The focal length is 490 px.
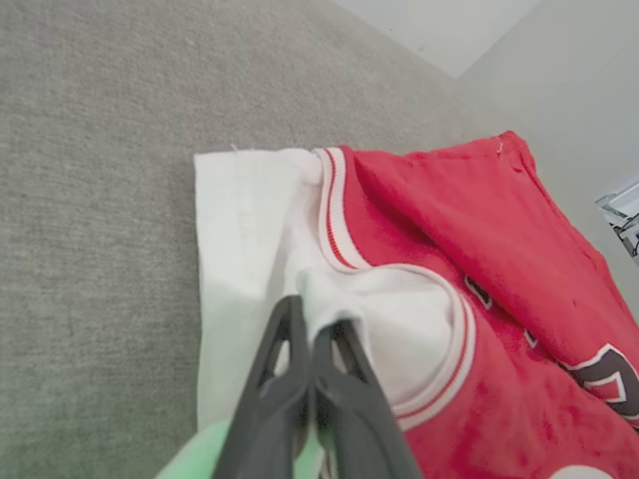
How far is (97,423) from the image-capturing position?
105 millimetres

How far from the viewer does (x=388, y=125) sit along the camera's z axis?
26.5 cm

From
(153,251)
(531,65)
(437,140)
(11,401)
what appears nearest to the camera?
(11,401)

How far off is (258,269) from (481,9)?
65.5 cm

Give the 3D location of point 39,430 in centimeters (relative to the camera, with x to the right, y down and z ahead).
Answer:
(-5.7, 3.9, 9.8)

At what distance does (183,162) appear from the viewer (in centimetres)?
15.4

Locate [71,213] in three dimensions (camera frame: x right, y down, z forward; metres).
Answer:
(-0.063, -0.007, 0.123)

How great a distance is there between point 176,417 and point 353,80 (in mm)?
200

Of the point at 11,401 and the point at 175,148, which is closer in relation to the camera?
the point at 11,401

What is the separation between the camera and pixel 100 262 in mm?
121

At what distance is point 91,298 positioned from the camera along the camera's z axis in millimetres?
116

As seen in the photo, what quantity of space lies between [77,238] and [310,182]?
76mm

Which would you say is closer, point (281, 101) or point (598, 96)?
point (281, 101)

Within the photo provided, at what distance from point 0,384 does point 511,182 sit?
288 mm

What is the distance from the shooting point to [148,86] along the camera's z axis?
0.528 feet

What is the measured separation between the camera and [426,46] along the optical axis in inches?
26.93

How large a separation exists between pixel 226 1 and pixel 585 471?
255 millimetres

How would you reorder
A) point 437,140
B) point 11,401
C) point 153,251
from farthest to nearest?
point 437,140, point 153,251, point 11,401

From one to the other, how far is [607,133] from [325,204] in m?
1.230

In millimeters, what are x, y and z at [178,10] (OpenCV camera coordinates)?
(-57, -92, 195)

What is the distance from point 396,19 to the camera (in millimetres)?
629

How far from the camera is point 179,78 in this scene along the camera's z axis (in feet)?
0.567

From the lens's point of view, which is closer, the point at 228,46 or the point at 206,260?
the point at 206,260
